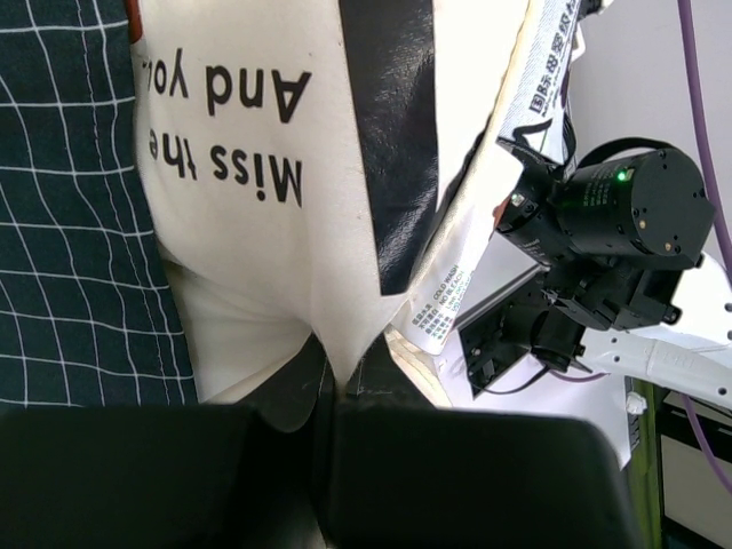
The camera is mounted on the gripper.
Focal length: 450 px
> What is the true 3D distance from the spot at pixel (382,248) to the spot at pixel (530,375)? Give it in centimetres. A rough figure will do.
72 centimetres
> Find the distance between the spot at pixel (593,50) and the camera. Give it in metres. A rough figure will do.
0.68 metres
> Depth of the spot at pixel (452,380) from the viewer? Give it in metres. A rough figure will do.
0.65 metres
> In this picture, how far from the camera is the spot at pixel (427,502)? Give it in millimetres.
30 millimetres
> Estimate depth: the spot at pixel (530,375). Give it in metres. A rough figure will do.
0.75 metres
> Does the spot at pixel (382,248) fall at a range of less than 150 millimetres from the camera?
yes
